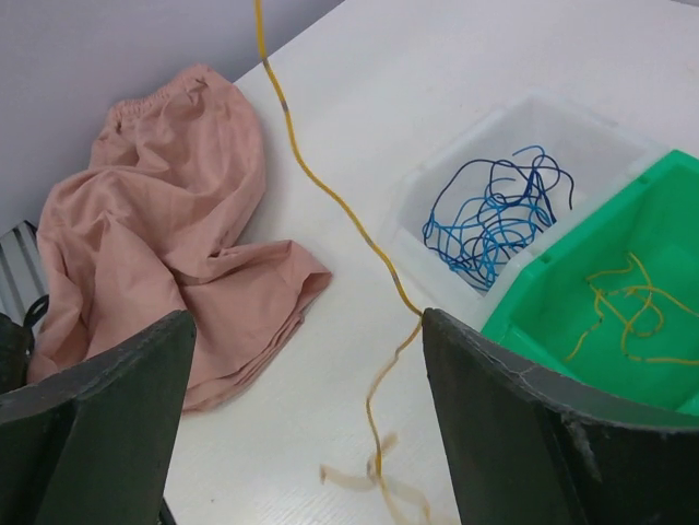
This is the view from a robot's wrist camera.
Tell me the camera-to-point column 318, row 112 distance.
57.4cm
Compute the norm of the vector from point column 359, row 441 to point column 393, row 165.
27.8cm
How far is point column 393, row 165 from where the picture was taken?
50.0cm
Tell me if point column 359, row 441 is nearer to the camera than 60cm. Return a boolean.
True
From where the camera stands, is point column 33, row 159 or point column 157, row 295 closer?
Point column 157, row 295
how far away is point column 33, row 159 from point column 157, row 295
31.9cm
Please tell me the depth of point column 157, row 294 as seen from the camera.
42.9cm
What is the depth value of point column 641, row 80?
48.4cm
